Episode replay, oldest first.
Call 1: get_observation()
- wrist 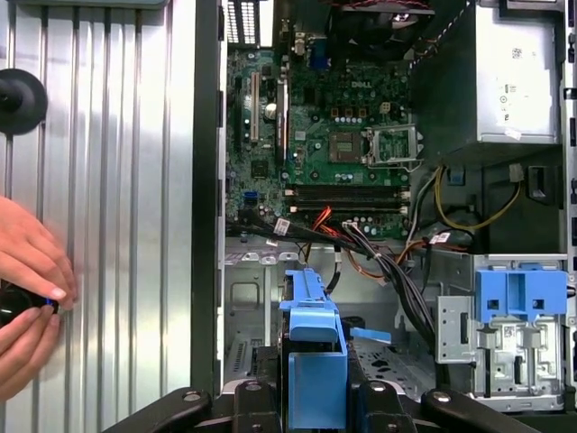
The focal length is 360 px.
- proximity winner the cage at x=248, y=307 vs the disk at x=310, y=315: the disk
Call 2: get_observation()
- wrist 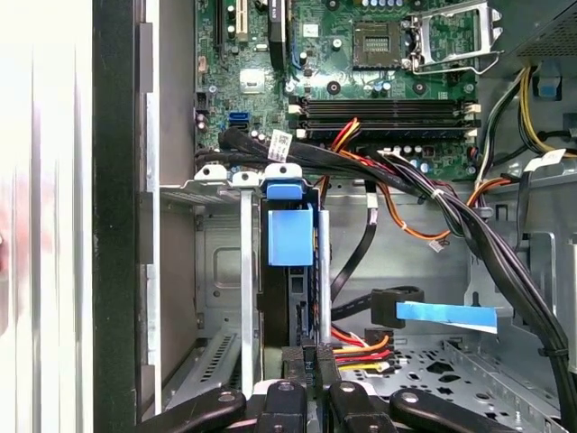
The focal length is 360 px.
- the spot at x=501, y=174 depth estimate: 294 mm
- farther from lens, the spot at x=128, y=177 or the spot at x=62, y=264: the spot at x=62, y=264
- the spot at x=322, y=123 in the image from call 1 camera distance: 463 mm
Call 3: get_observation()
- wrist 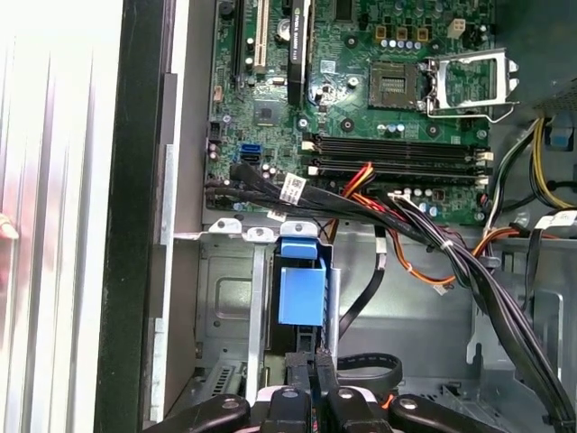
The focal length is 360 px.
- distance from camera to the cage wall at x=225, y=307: 317 mm
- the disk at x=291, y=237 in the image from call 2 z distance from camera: 167 mm
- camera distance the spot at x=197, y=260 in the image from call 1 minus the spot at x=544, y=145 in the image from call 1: -51 mm
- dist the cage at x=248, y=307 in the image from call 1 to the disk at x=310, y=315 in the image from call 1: 345 mm
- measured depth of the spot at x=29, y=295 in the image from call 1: 406 mm
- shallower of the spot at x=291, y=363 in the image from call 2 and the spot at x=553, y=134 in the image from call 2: the spot at x=291, y=363 in the image from call 2
